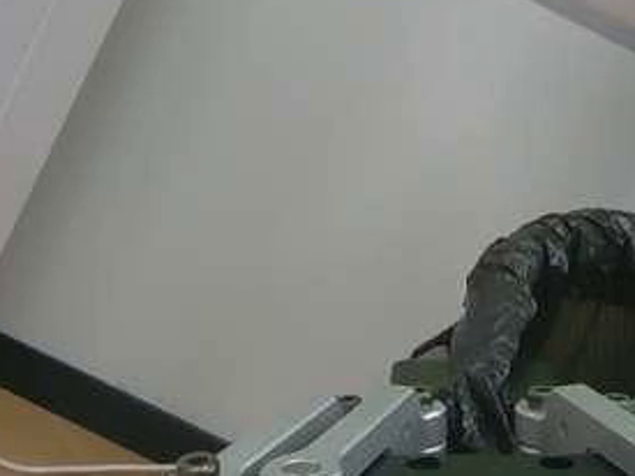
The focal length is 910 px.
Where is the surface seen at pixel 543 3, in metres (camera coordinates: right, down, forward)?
(0.261, -0.270, 1.014)

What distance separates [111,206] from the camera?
1096mm

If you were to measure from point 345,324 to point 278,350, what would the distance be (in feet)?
0.278

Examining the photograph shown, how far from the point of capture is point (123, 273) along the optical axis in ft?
3.629

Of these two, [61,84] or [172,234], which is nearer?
[61,84]

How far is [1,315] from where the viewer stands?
1126mm

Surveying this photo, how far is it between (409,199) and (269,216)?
16.6 cm

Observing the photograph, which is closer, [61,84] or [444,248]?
[61,84]

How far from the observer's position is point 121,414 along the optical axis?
43.95 inches

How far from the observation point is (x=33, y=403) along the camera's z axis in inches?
44.19

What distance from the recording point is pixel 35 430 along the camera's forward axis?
3.517ft

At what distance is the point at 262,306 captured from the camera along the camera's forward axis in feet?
3.596

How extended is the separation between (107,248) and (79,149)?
0.120 m

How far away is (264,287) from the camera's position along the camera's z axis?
1.093 meters

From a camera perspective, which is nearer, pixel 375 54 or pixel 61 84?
pixel 61 84

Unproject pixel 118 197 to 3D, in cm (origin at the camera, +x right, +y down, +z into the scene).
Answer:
(-22.9, -4.8, 109.4)

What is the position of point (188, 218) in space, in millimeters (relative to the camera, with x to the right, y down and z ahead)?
(-148, -24, 1090)

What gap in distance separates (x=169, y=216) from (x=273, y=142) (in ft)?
0.490

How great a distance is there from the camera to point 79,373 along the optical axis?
3.675 feet

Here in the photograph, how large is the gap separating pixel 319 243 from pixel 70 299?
0.300 metres

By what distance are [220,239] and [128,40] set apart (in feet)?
0.830
